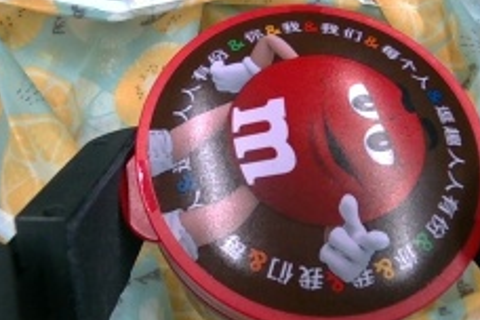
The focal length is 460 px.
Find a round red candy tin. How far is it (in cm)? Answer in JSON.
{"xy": [312, 156], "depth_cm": 8.2}
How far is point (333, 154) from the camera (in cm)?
8.2
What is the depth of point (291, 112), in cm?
8.5
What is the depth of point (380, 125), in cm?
8.6
